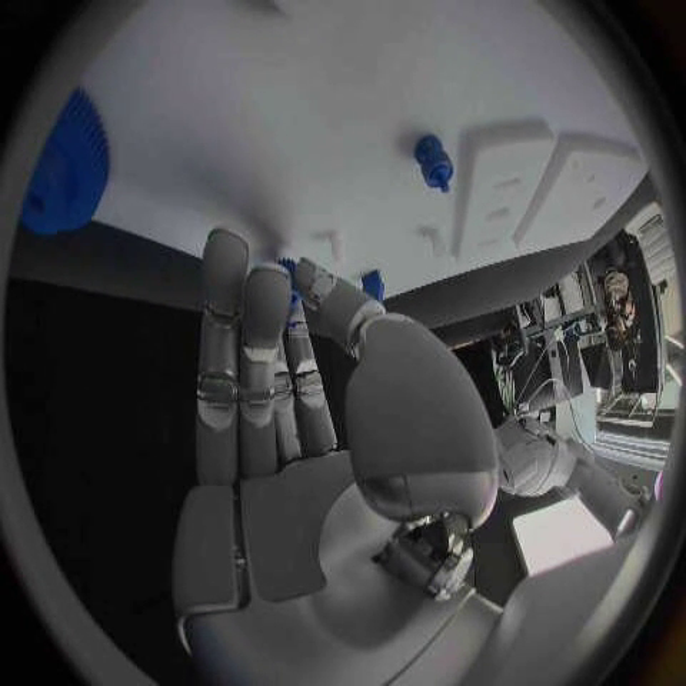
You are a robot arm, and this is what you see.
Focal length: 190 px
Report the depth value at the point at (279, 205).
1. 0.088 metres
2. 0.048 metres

1.

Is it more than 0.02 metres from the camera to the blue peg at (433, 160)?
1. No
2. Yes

2.

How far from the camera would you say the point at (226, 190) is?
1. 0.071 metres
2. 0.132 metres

1.

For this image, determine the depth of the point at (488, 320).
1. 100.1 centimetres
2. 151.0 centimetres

1.

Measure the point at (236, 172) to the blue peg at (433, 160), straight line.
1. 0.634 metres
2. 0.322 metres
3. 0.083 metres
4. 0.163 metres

3.

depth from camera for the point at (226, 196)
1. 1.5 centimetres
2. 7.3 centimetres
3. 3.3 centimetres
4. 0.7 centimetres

2.

